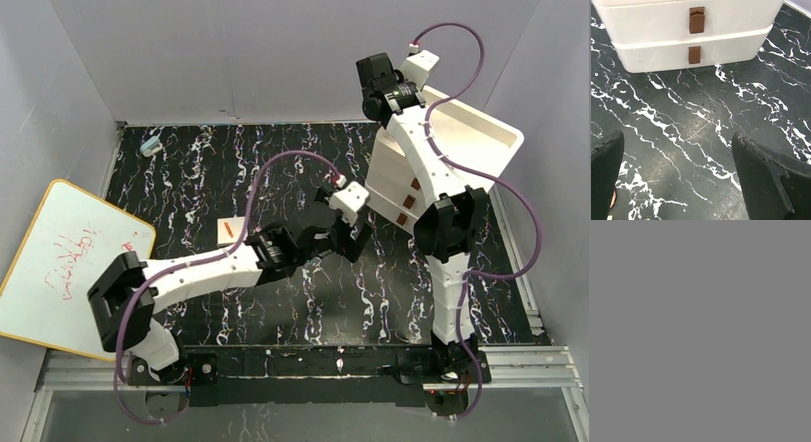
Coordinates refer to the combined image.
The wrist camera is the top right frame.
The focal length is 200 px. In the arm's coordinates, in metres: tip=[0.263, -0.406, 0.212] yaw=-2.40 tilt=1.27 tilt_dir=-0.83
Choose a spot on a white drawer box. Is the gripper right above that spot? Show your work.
White drawer box: at (664, 51)
Where the gripper would land: (677, 167)
Gap right in the picture ≈ -0.024 m
Gap up in the picture ≈ 0.177 m
Picture right, in the arm's axes = (cos(yaw), sin(yaw)) = (cos(-2.40), sin(-2.40)) = (-0.737, -0.675)
Picture up, in the arm's axes = (-sin(yaw), cos(yaw)) = (0.675, -0.737)
Move = gap right × picture right + gap up × picture up = -0.024 × (-0.737, -0.675) + 0.177 × (0.675, -0.737) = (0.137, -0.114) m
Goal = tip + move = (0.263, -0.406) + (0.137, -0.114) = (0.400, -0.520) m
Distance to move = √(0.137² + (-0.114)²) = 0.178 m
Lined up (within 0.02 m)? 0.178 ≥ 0.02, so no
